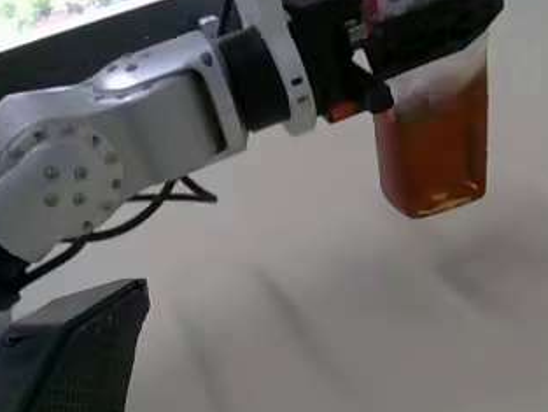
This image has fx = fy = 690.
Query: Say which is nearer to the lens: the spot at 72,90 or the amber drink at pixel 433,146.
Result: I'd say the spot at 72,90.
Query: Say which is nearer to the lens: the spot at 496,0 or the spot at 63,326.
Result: I'd say the spot at 63,326.
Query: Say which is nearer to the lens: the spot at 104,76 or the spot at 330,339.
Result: I'd say the spot at 104,76.
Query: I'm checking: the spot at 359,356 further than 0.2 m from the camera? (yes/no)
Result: Yes
